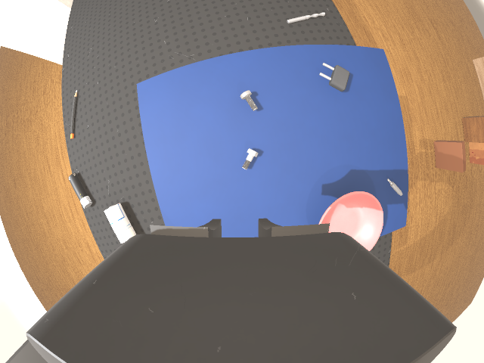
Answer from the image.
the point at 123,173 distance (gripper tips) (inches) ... 9
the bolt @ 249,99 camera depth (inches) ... 9
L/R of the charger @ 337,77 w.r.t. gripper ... right
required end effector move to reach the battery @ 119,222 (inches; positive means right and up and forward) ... -8, -2, 5
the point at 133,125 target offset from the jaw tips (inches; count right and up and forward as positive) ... -7, 4, 6
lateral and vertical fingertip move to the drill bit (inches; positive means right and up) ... 4, 11
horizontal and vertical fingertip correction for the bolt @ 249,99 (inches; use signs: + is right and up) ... 1, 5
